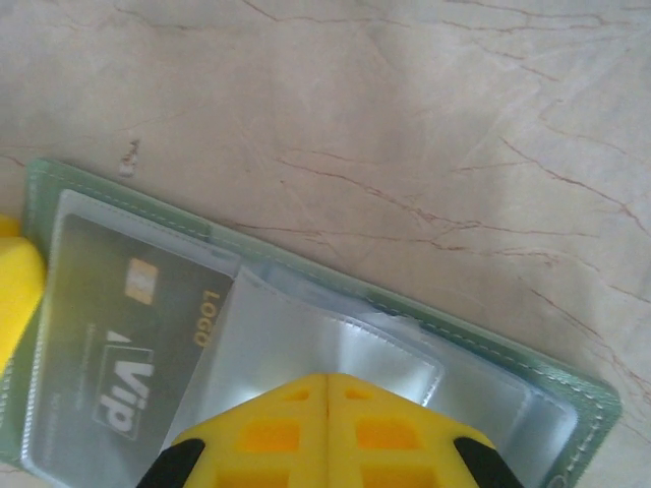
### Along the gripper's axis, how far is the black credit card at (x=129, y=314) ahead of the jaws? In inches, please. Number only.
1.0

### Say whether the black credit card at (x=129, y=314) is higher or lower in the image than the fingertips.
higher

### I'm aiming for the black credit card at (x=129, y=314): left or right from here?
left

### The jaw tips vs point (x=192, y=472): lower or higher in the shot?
higher

